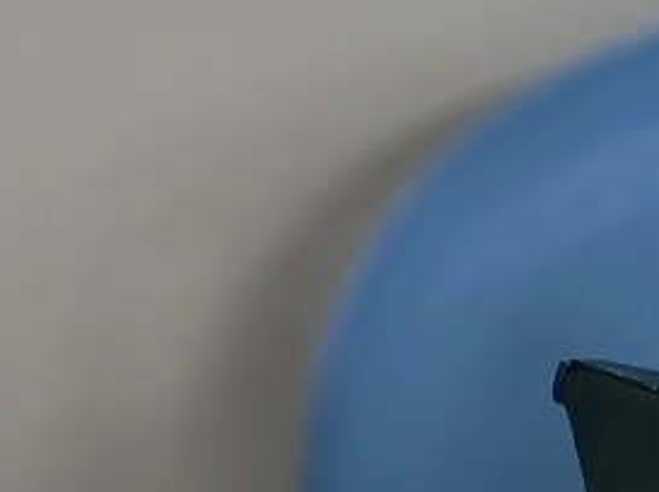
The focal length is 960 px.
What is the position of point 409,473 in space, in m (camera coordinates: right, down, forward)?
(0.013, 0.039, 0.164)

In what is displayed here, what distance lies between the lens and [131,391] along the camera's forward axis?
0.177 metres

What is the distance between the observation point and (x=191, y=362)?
0.181m

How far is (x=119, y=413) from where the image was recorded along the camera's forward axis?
0.174 m

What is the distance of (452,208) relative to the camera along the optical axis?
187 mm

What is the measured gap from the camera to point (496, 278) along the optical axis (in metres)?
0.187

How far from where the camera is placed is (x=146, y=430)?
172 millimetres

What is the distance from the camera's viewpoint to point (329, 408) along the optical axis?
0.167 meters

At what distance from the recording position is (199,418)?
17.4 cm

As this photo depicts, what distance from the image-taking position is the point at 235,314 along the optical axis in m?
0.187

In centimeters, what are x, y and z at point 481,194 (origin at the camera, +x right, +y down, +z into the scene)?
(2.8, -1.0, 18.9)

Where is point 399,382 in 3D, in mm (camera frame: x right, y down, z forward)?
(12, 25, 173)
